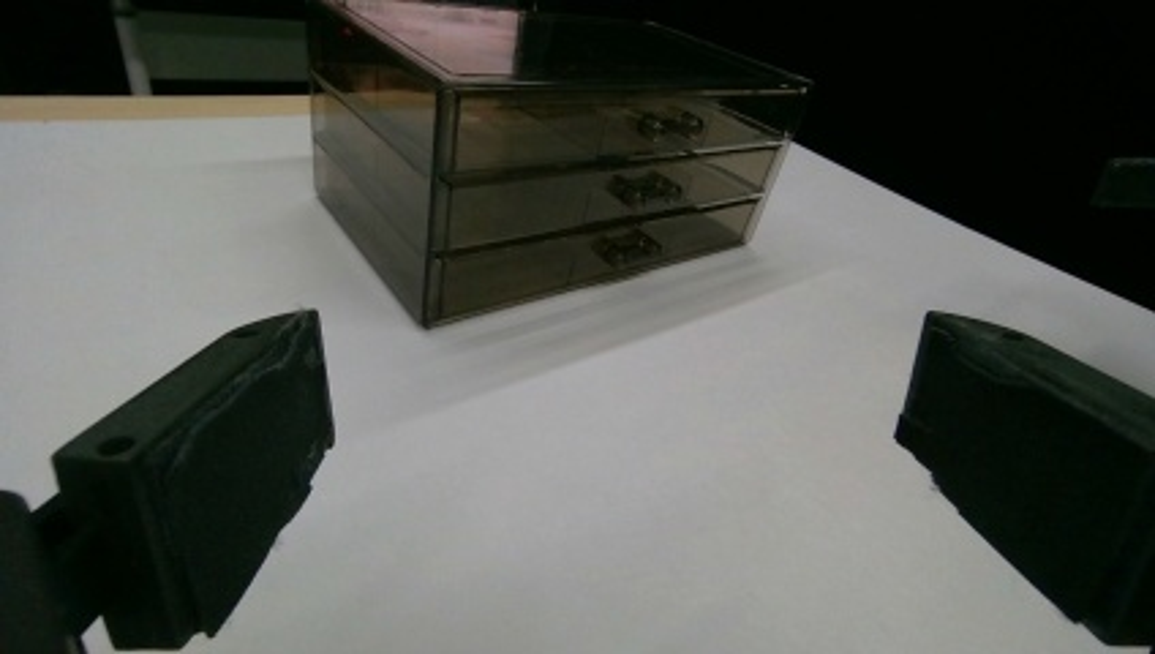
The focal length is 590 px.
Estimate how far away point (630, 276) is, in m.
0.339
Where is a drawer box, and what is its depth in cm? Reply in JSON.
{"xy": [546, 151], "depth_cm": 24.1}
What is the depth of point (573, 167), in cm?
25.6
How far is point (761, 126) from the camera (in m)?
0.331
